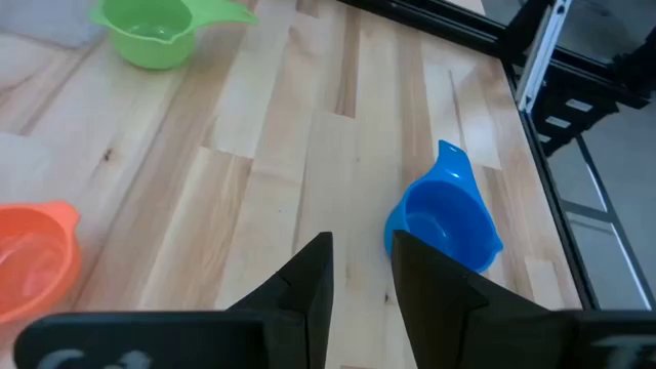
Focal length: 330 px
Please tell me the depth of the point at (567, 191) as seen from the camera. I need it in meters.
Looks like 1.928 meters.
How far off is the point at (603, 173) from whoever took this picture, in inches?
It's roughly 83.4 inches from the lens.
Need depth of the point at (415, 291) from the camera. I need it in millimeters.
It's about 82 millimeters away.
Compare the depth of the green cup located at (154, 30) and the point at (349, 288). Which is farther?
Looks like the green cup located at (154, 30).
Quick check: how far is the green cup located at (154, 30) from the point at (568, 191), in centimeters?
Best guess: 225.8 centimeters.
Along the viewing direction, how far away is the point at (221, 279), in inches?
8.8 inches.
